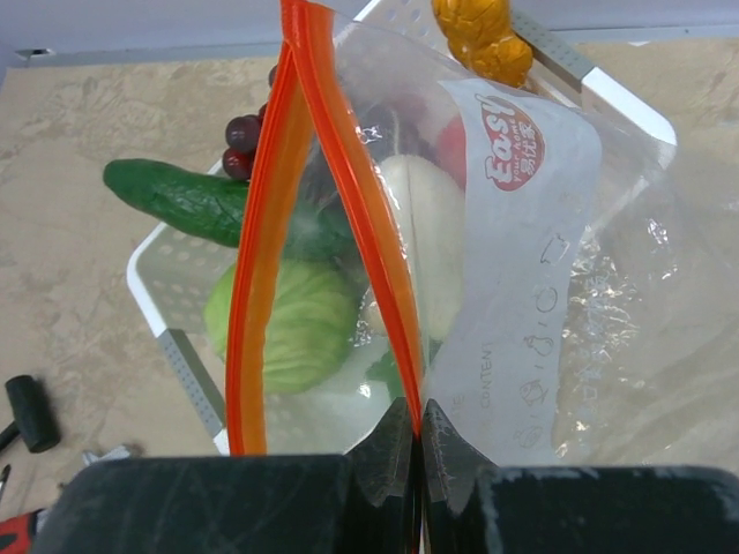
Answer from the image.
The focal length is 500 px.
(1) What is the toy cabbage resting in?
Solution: The white basket
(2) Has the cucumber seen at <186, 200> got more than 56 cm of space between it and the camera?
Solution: No
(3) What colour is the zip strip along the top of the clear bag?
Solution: The zip strip is orange.
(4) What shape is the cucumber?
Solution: It is long and rounded, like a tube with a blunt end.
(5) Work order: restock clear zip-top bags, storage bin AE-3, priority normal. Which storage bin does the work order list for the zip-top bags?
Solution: AE-3
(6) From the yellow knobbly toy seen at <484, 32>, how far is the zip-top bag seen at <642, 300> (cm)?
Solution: Approx. 18.0 cm
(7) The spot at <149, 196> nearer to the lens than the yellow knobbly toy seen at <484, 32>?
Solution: No
